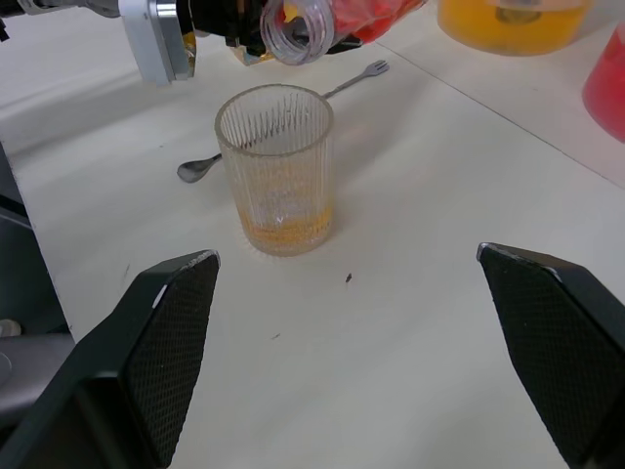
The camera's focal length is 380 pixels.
In this image, the surface at x=203, y=242 is behind the surface at x=340, y=371 by roughly 58 millimeters.
The camera's distance to the long spoon located at x=195, y=170 comes out to 319 millimeters.
Relative to the camera, the surface at x=578, y=446 sits at a depth of 67 millimeters.
From the surface at x=520, y=119 to the long spoon located at x=195, y=170 it is 298 millimeters.
The surface at x=154, y=221 sits 288 millimeters from the camera.
In camera coordinates, the surface at x=520, y=119 has a depth of 354 millimeters.
Seen from the camera, the surface at x=530, y=372 lies at a depth of 81 millimeters.
The surface at x=103, y=331 sits 63 millimeters from the camera.
